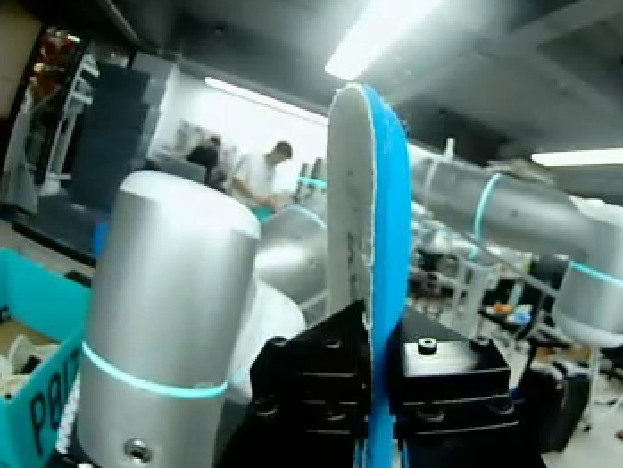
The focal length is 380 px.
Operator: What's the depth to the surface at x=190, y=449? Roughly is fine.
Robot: I'd say 19 centimeters.
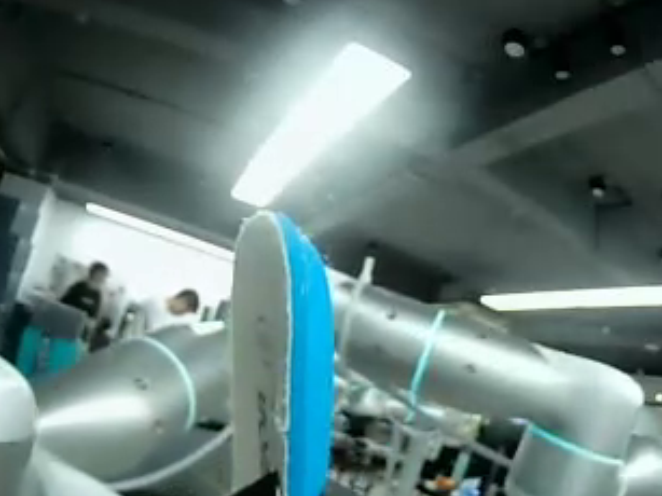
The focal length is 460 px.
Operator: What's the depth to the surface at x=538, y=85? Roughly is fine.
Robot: I'd say 207 centimeters.
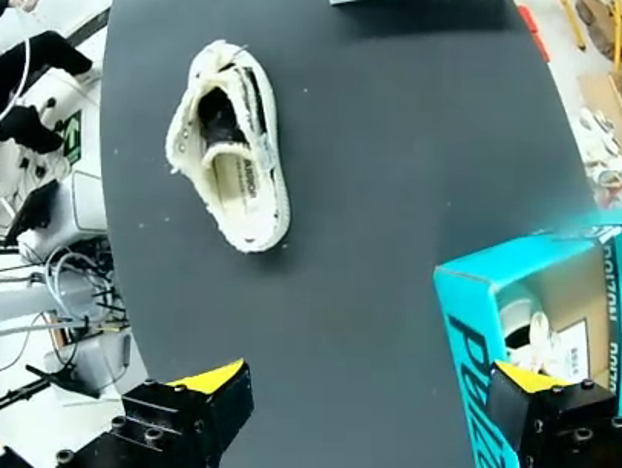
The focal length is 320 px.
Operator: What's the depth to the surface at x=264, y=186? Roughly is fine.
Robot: I'd say 32 centimeters.
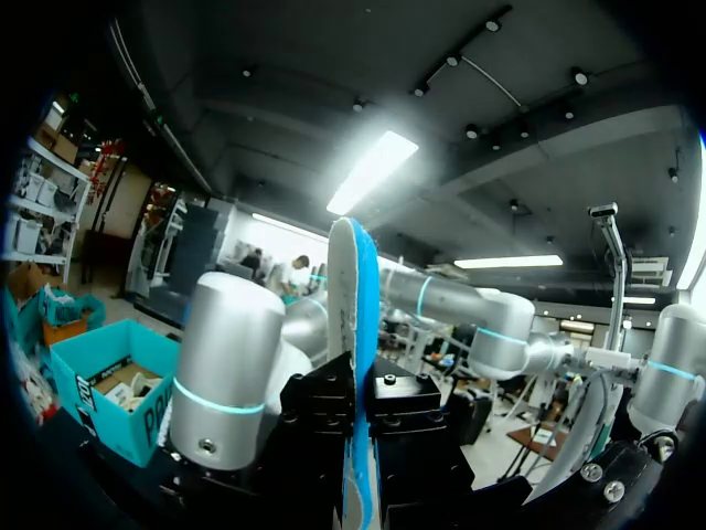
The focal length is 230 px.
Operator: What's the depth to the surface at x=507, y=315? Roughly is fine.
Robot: I'd say 40 centimeters.
